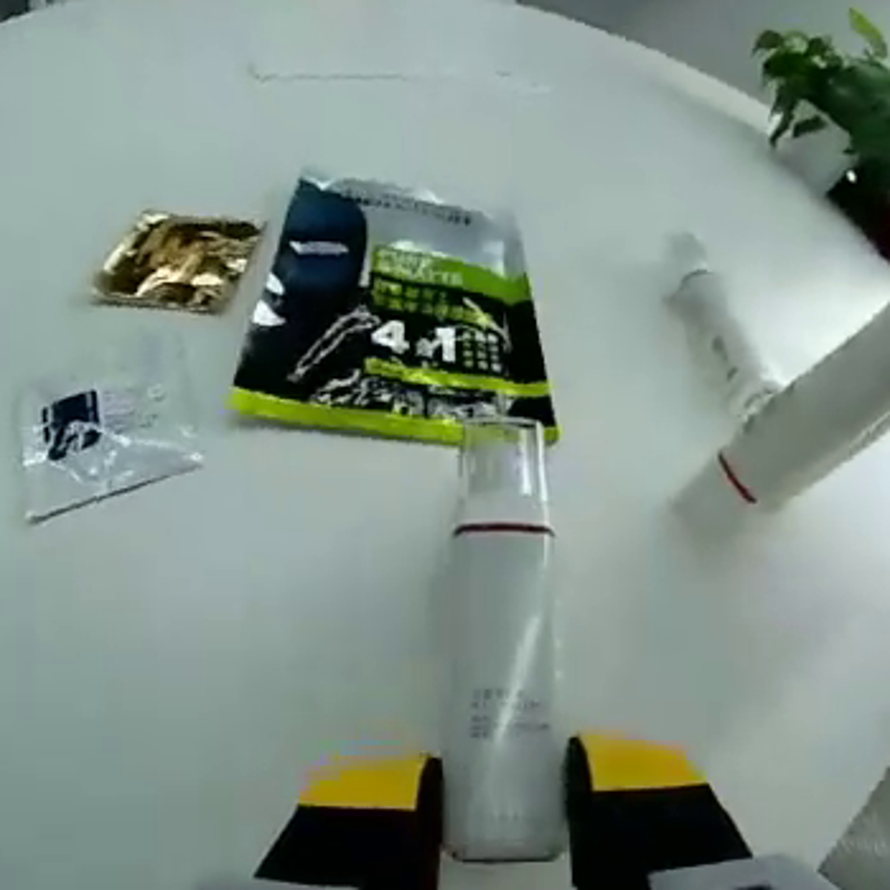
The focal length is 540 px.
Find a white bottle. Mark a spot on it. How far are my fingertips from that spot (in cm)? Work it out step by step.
Where the fingertips would meet: pixel (484, 704), depth ≈ 12.4 cm
White bottle: pixel (499, 649), depth ≈ 11.6 cm
Ahead = object depth − fingertip depth = 11.6 − 12.4 = -0.8 cm
Right of the fingertips ≈ 0.4 cm
Down from the fingertips ≈ -1.6 cm
Straight-line distance = √(ahead² + right² + down²) = √((-0.8)² + 0.4² + (-1.6)²) = 1.8 cm
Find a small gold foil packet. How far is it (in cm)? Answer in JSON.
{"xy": [179, 258], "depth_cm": 18.4}
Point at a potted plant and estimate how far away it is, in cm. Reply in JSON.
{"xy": [848, 100], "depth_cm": 52.6}
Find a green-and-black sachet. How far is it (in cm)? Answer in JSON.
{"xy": [395, 314], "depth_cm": 20.5}
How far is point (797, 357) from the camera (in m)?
0.323
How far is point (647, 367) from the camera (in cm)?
24.8
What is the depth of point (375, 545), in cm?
16.2
